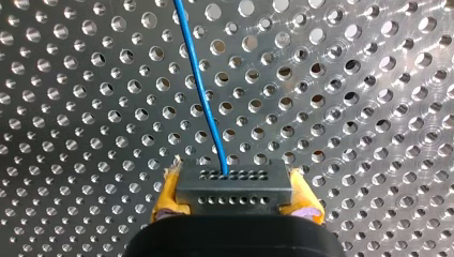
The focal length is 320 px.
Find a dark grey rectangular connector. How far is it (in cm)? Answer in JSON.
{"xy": [247, 192], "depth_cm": 11.2}
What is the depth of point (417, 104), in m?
0.202
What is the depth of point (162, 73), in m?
0.213
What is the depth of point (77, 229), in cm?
28.4
